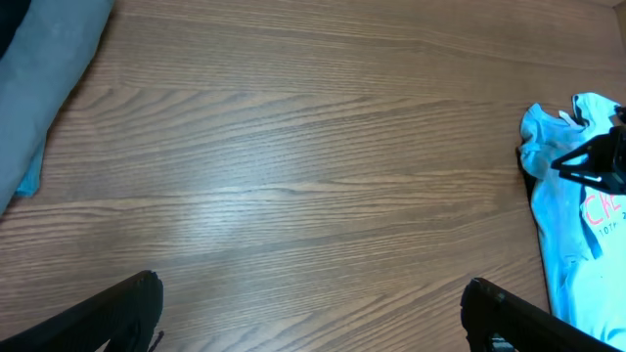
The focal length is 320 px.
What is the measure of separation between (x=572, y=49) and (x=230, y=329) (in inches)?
34.83

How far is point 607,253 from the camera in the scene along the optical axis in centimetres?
61.9

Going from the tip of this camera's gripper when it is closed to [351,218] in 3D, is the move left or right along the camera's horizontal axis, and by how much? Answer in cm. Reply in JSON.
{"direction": "right", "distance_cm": 5.2}

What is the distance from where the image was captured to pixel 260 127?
15.83 inches

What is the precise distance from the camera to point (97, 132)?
0.33m

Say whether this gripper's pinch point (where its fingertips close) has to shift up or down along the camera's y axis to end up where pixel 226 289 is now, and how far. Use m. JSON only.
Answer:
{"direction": "down", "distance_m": 0.094}

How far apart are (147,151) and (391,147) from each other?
1.069 ft

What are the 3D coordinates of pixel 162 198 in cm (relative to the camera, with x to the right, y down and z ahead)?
(-16.6, 2.3, 34.8)

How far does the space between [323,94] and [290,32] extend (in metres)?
0.10

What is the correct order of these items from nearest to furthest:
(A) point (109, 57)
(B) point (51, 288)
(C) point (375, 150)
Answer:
(B) point (51, 288)
(A) point (109, 57)
(C) point (375, 150)

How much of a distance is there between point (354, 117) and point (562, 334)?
413 mm

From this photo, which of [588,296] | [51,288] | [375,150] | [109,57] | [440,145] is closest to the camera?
[51,288]

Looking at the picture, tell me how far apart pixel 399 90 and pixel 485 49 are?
9.19 inches

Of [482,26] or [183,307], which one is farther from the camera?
[482,26]

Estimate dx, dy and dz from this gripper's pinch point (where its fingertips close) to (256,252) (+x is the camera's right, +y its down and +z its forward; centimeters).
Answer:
(-6.7, 5.6, 28.3)

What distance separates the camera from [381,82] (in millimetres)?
486

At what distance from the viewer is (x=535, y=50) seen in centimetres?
65.0

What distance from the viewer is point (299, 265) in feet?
1.30

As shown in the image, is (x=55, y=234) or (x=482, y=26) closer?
(x=55, y=234)

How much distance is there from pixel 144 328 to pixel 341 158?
36.9 centimetres

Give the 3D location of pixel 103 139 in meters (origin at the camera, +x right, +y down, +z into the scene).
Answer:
(-0.223, -0.040, 0.334)

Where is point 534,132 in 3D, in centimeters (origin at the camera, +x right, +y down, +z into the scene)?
(41.0, -8.3, 58.4)

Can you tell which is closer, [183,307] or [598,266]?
[183,307]

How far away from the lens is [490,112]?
569 mm

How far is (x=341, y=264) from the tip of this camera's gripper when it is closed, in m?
0.33

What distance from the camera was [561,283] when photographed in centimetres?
55.5

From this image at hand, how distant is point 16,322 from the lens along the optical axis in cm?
28.7
